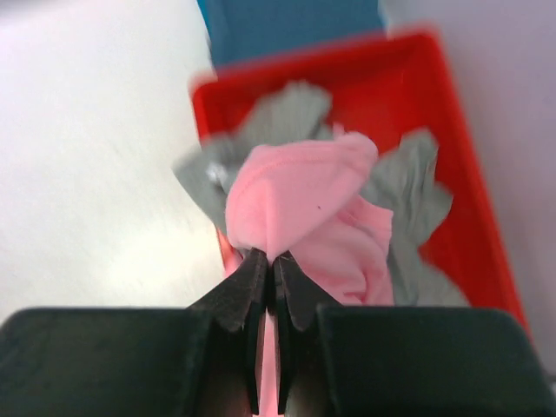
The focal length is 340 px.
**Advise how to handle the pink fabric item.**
Grip firmly, lift slowly, avoid snagging.

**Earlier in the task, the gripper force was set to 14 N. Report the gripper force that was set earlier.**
The gripper force was set to 14 N.

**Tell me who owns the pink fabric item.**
Can't tell from the photo.

**Estimate the camera's range to the pink t-shirt at (300,191).**
15.9 cm

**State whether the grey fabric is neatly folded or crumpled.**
The grey fabric is crumpled.

